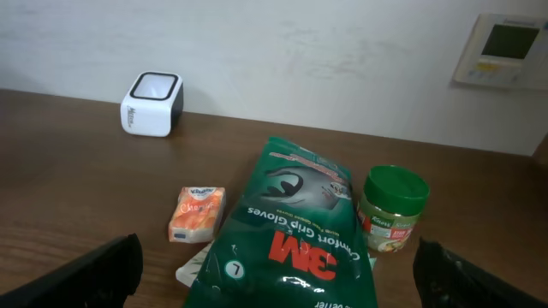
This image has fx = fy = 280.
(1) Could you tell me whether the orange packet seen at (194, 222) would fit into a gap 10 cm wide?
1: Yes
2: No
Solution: 1
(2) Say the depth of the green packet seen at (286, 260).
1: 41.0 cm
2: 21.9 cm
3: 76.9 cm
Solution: 2
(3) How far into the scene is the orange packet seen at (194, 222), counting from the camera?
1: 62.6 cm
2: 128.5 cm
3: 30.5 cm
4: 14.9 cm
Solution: 3
